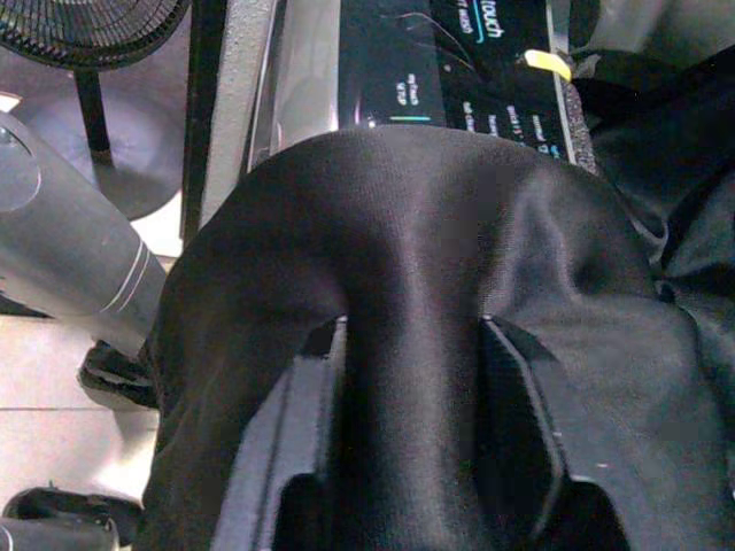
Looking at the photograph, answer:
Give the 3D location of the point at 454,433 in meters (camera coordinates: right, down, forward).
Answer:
(0.017, 0.032, 0.092)

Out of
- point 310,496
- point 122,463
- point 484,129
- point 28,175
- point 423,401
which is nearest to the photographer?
point 310,496

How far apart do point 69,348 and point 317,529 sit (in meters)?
0.794

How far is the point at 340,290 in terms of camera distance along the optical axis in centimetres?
10.1

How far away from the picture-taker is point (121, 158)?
36.67 inches

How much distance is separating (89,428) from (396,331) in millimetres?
738

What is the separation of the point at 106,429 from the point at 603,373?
2.459ft

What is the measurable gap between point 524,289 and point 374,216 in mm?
39

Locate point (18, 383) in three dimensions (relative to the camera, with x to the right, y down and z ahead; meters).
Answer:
(-0.513, 0.165, 0.674)

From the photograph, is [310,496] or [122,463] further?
[122,463]

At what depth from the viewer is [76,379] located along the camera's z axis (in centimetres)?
69.4

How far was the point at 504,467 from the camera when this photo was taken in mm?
81

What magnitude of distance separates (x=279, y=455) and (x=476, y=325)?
0.053 meters

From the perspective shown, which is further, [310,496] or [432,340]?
[432,340]

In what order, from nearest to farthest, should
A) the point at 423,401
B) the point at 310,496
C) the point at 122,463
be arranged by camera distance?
the point at 310,496 → the point at 423,401 → the point at 122,463

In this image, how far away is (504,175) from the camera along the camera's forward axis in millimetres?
126

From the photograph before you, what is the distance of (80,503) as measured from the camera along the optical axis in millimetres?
598

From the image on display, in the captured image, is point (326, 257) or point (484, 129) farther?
point (484, 129)

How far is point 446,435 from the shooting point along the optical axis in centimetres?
9.1

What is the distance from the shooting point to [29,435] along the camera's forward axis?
646 mm

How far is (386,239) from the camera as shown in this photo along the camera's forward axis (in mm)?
109

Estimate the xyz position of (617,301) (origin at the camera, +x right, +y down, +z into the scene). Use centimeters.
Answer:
(6.6, 0.8, 12.3)

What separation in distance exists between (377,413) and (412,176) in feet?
0.191
